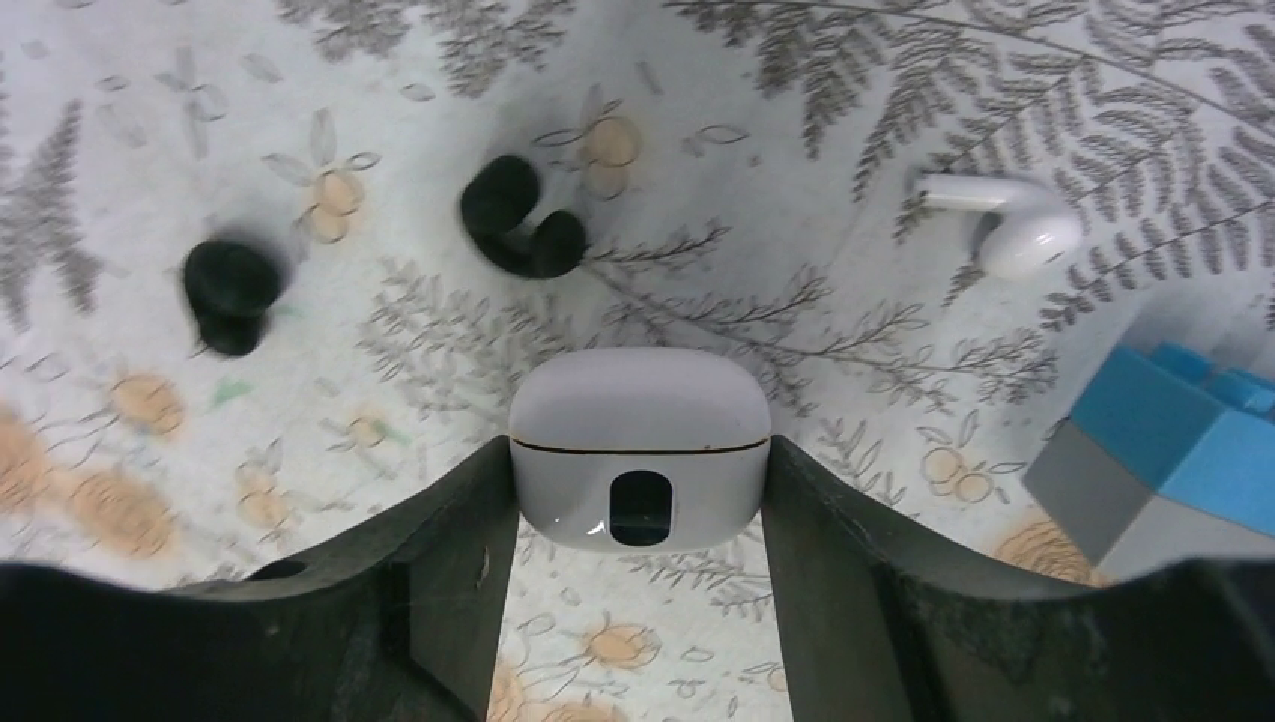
Query: Between the white earbud near <1038, 233> and the white charging case near <639, 421>, how far is it? Round it. Don't use digits.
Result: eight centimetres
Query: How wide is the white charging case from the gripper's point of view? Round it. Don't use digits.
Result: five centimetres
